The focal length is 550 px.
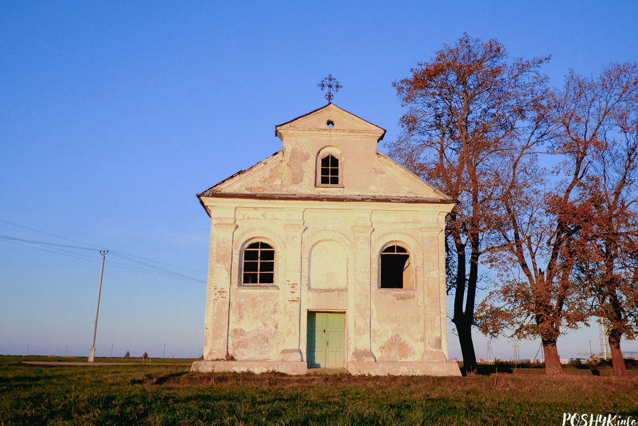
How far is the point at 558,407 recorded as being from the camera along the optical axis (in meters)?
11.2

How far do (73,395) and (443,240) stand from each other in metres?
12.8

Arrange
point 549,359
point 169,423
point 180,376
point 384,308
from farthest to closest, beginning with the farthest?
point 549,359, point 384,308, point 180,376, point 169,423

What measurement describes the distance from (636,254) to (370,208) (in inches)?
410

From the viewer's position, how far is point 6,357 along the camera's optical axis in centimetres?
3292

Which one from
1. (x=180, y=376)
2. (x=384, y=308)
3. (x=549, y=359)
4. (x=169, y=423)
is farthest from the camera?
(x=549, y=359)

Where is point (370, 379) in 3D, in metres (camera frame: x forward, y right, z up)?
(16.02, 1.51, -4.84)

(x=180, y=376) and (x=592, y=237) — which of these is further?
(x=592, y=237)

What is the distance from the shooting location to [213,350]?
17.8m

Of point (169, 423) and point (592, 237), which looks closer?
point (169, 423)

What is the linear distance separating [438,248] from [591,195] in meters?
8.38

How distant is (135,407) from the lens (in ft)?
32.6

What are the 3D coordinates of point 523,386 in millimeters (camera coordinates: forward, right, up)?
(14724, 5473, -4639)

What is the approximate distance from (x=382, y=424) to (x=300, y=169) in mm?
12195

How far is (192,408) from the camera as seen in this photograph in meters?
9.92

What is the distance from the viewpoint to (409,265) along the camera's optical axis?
65.8ft

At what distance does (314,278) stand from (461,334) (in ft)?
28.0

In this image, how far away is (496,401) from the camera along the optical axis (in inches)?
472

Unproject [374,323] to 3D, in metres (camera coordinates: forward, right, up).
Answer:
(18.50, 1.87, -3.71)

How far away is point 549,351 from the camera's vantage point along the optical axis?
2228cm

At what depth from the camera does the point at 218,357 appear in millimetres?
17759

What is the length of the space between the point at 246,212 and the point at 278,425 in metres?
11.4

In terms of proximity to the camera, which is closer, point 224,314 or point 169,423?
point 169,423
